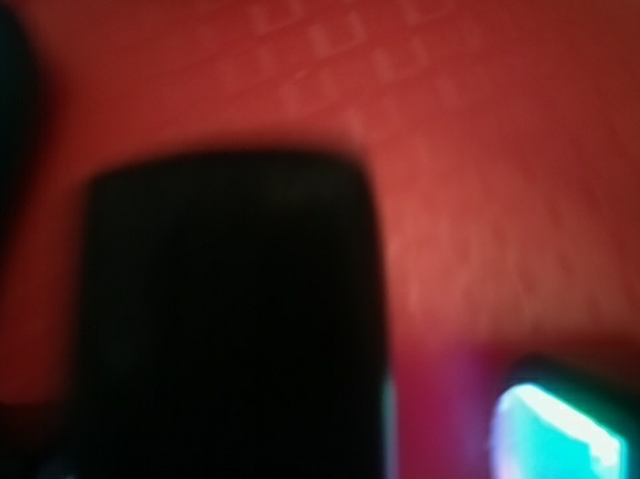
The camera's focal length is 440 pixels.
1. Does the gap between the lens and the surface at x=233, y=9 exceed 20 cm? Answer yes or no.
no
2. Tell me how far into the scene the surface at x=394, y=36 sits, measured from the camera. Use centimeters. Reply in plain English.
Close to 7.5 cm.
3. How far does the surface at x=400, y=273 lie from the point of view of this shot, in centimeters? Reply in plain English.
Its depth is about 6.6 cm.
